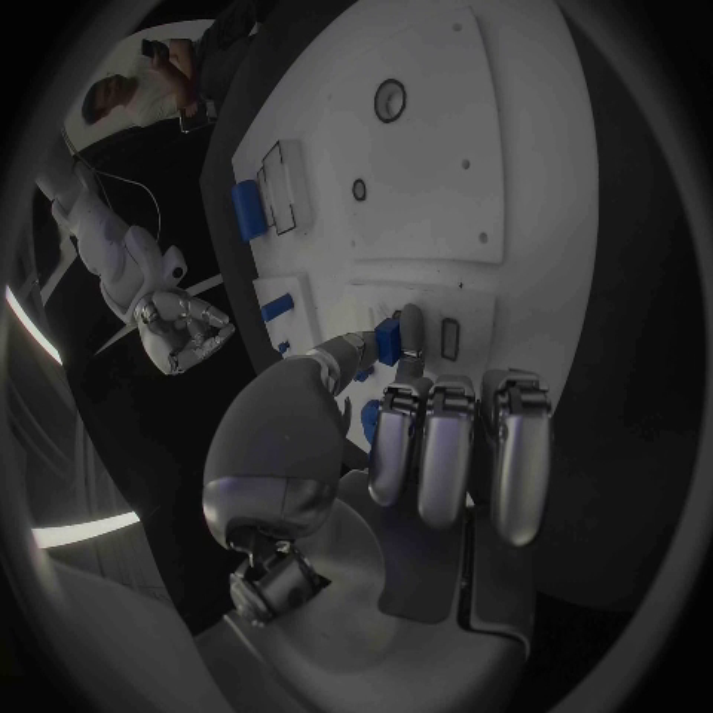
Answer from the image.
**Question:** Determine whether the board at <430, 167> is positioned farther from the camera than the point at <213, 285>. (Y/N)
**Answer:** N

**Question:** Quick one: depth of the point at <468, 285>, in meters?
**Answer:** Maybe 0.107 meters.

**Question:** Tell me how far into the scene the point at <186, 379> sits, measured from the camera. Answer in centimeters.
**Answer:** It's roughly 118.2 centimeters from the lens.

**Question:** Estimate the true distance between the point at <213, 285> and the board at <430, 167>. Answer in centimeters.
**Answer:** About 148.8 centimeters apart.

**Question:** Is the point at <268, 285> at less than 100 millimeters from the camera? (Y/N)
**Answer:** N

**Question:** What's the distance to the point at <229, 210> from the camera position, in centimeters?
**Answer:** Close to 31.5 centimeters.

